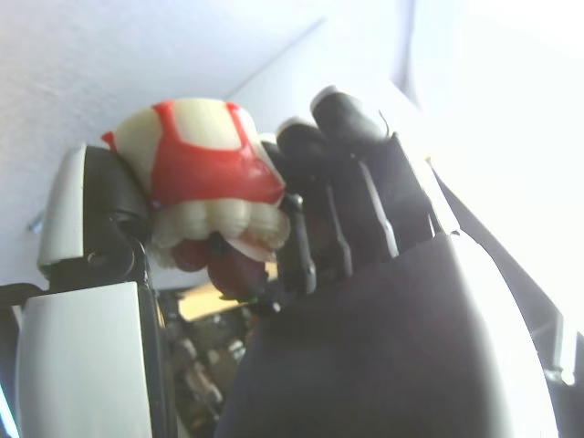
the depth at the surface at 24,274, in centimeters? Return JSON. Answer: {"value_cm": 33.7}
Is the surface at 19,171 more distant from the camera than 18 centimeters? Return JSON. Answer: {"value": true}
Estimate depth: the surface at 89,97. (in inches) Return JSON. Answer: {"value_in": 8.6}
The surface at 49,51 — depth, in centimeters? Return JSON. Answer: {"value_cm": 18.1}
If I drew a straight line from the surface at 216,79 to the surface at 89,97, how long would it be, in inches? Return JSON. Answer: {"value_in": 4.0}
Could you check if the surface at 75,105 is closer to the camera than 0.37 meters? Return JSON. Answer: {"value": true}
